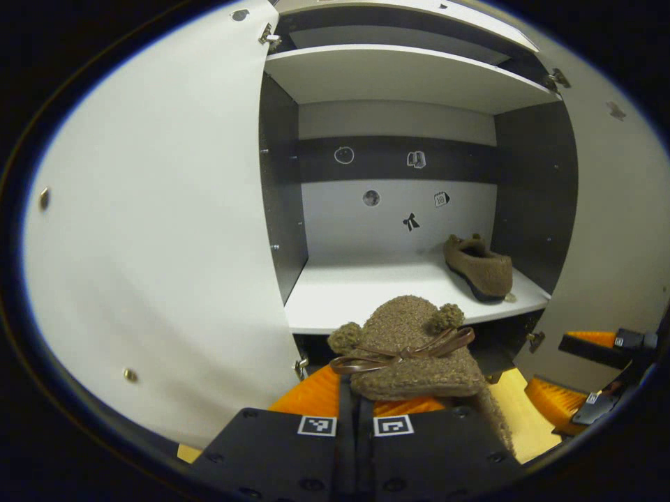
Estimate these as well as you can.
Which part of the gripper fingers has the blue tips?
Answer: None, the tips are orange.
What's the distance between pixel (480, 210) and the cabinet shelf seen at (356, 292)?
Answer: approx. 40.6 centimeters
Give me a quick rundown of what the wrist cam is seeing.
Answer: The camera looks into an open white and dark grey cabinet with small black-and-white stickers on its back panel. A brown slipper-like shoe sits on a shelf, and the black and orange gripper is at a fuzzy brown item with a ribbon bow and pom-poms. Another pair of orange-tipped fingers shows at the right edge.
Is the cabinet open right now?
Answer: Yes, the cabinet is open.
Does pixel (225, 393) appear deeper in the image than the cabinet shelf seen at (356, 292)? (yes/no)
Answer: no
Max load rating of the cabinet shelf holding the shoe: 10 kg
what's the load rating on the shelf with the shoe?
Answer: 10 kg
